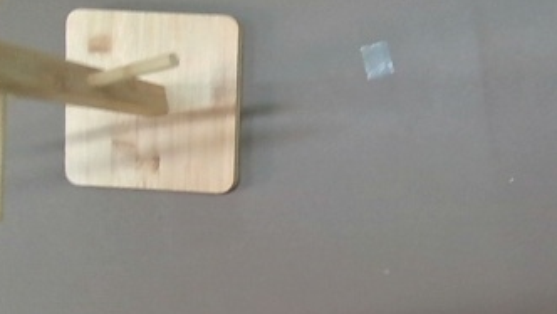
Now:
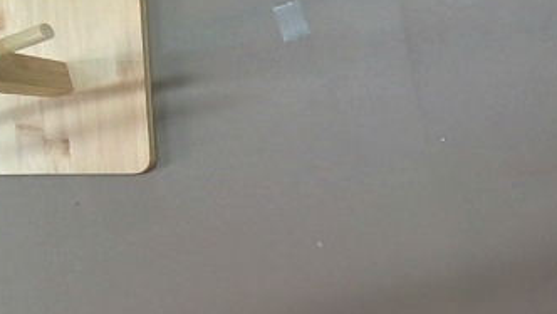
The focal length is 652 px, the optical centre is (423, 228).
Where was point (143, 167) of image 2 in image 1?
[226, 187]
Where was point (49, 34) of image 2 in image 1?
[175, 62]
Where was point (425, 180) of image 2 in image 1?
[491, 217]
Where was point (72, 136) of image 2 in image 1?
[163, 154]
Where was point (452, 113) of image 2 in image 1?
[521, 155]
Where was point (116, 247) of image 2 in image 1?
[193, 261]
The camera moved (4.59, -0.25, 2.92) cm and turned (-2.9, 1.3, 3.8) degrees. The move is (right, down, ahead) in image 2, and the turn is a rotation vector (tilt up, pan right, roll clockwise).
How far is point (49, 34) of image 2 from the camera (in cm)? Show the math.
Same point in image 1: (175, 62)
Lens distortion: small
With the camera's turn undone = (175, 62) rotated by (2.9, -1.3, -3.8) degrees = (143, 42)
Shift in x = 143 − 49 = 94 px
Pixels from centre = 143 − 423 = -280 px
Depth = (focal length × move right − pixels from centre × move ahead) ÷ shift = (652 × 4.59 − (-280) × 2.92) ÷ 94 = (2992.68 − (-817.6)) ÷ 94 = 3810.28 ÷ 94 = 40.5 cm
